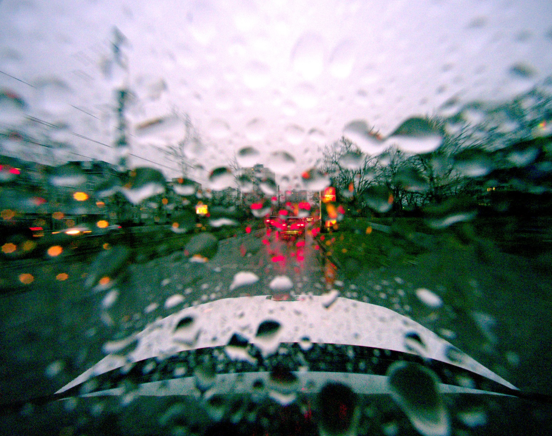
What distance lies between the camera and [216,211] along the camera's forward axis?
240ft

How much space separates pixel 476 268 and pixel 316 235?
34.1ft

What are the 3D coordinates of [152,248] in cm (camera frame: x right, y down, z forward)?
(-600, 149, 976)

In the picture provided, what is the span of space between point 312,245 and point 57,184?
47396 mm

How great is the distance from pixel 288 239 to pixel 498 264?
939 cm

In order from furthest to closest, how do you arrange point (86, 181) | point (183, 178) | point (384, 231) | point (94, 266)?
point (86, 181) > point (384, 231) > point (183, 178) > point (94, 266)

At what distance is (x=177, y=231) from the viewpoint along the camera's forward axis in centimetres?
2424

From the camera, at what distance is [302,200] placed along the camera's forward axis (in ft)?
43.4

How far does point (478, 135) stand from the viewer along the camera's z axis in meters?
3.50

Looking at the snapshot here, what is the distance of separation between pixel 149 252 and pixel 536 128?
37.0 feet

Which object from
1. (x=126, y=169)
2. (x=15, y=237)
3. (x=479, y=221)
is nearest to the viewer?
(x=15, y=237)

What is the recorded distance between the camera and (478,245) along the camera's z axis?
8.15m

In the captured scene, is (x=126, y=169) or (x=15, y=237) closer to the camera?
(x=15, y=237)

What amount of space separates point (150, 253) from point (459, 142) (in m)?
10.1

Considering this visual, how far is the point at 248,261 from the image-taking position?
7283 mm

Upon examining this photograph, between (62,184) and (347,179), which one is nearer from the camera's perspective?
(347,179)

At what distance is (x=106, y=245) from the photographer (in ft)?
40.1

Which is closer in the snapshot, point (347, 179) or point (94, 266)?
point (94, 266)

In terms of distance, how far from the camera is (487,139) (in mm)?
3525

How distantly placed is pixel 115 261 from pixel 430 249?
11480 mm

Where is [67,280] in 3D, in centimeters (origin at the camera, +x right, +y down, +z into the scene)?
(-530, 158, 516)

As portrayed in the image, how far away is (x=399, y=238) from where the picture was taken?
37.8 ft

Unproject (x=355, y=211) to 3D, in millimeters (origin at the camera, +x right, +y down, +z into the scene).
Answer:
(8167, -600, 22381)
